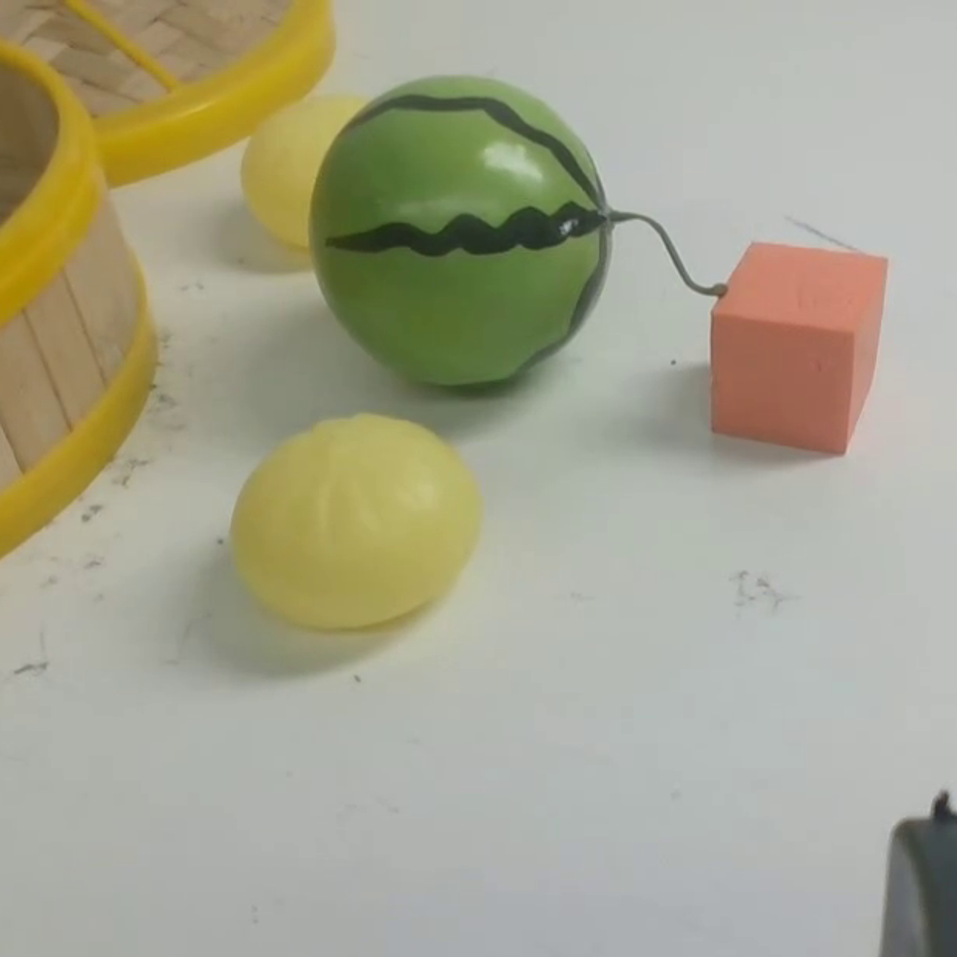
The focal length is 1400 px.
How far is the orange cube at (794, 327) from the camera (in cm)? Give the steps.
Actual span ≈ 5.0 cm
Edge pixels: (778, 445), (806, 247)
Apparent span = sqrt((806 - 778)^2 + (445 - 247)^2) = 200 px
Distance = focal length * actual span / apparent span = 1400 * 5.0 / 200 = 35.0 cm
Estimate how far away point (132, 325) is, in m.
0.38
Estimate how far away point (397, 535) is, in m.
0.30
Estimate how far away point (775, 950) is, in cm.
25.2
